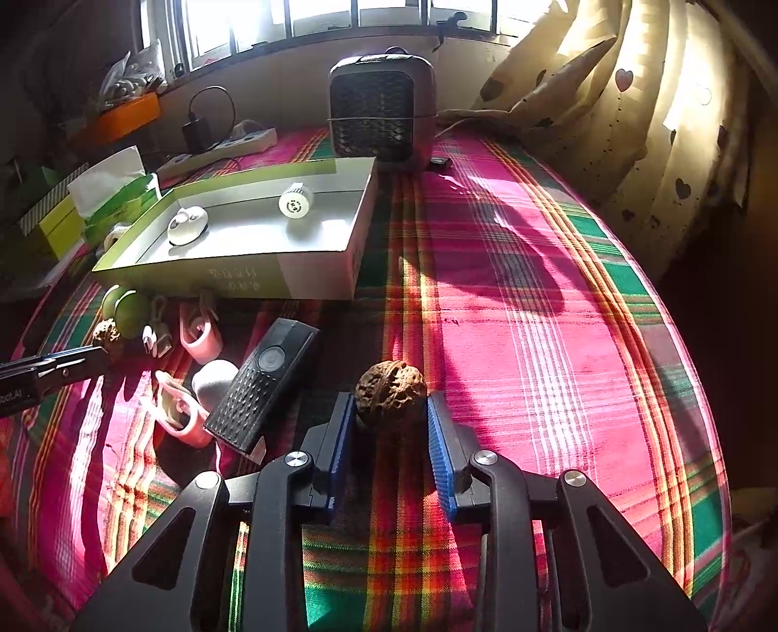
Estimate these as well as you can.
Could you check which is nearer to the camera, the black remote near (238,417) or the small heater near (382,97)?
Closer: the black remote
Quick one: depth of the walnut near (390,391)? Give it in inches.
4.4 in.
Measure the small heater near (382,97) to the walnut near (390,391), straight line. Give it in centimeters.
My estimate is 26.5 cm.
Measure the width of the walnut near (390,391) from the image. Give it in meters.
I'd put it at 0.028 m.
